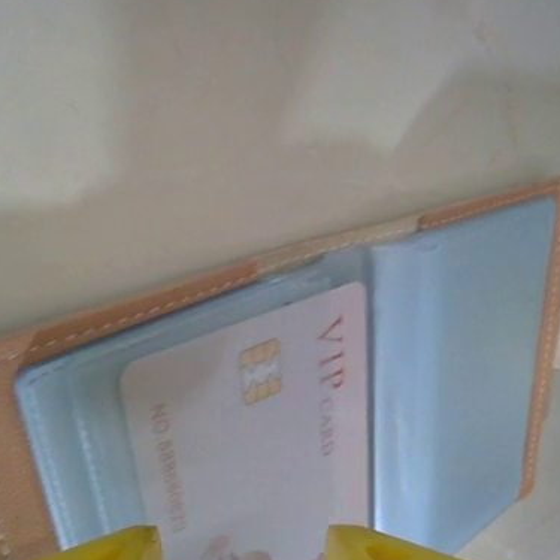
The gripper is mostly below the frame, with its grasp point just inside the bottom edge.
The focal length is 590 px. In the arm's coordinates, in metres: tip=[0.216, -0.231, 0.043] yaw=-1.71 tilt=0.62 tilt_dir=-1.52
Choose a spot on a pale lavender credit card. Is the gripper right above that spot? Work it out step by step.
Pale lavender credit card: pixel (248, 457)
Where the gripper would land: (185, 500)
Gap right in the picture ~ 0.013 m
Gap up in the picture ~ 0.005 m
Picture right, in the arm's axes = (cos(yaw), sin(yaw)) = (cos(-1.71), sin(-1.71)) = (-0.139, -0.990)
Picture up, in the arm's axes = (-sin(yaw), cos(yaw)) = (0.990, -0.139)
Move = gap right * picture right + gap up * picture up = 0.013 * (-0.139, -0.990) + 0.005 * (0.990, -0.139) = (0.003, -0.014) m
Goal = tip + move = (0.216, -0.231) + (0.003, -0.014) = (0.219, -0.245) m
Distance to move = sqrt(0.003**2 + (-0.014)**2) = 0.014 m
Lined up (within 0.02 m)? 0.014 < 0.02, so yes
